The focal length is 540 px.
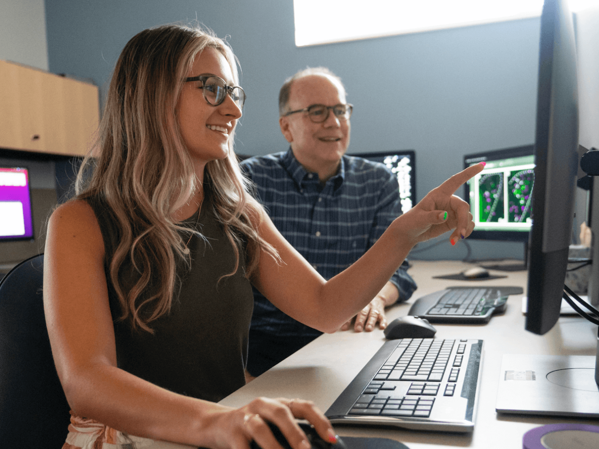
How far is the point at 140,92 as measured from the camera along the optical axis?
1022 mm

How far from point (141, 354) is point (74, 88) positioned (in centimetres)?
303

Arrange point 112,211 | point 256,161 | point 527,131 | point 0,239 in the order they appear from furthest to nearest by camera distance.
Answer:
point 0,239 > point 527,131 > point 256,161 > point 112,211

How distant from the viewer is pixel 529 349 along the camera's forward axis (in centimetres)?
94

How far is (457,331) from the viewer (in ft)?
3.60

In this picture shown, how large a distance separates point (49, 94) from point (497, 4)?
8.46 ft

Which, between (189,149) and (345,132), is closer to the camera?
(189,149)

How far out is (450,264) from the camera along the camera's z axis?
98.2 inches

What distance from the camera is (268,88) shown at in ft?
10.2

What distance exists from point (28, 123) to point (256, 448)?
3272mm

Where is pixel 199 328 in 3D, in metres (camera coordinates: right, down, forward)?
(-0.18, 0.19, 0.98)

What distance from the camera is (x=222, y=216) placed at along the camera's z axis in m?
1.11

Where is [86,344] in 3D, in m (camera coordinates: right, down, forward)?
(-0.29, 0.17, 0.75)

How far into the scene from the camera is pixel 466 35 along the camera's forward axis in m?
2.68

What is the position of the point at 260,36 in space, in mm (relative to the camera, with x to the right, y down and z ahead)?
(-221, -1061, 3133)

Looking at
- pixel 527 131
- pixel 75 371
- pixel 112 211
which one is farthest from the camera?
pixel 527 131

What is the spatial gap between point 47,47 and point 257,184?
274 cm

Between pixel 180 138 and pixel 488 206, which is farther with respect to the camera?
pixel 488 206

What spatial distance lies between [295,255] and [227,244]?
0.17 meters

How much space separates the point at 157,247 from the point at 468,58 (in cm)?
220

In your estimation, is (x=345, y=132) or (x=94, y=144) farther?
(x=345, y=132)

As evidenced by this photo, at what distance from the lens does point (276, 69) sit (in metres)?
3.10

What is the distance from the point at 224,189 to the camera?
45.5 inches
